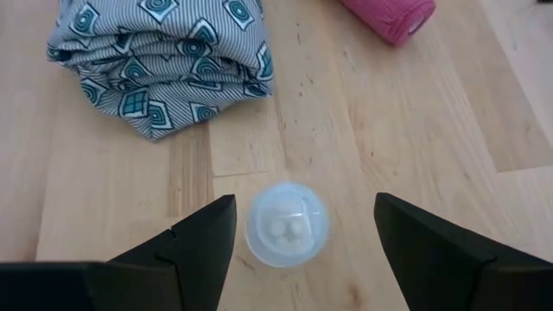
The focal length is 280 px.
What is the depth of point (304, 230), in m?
0.105
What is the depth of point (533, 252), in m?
0.168
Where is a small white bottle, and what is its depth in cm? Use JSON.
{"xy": [287, 224], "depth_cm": 10.5}
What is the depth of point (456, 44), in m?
0.218
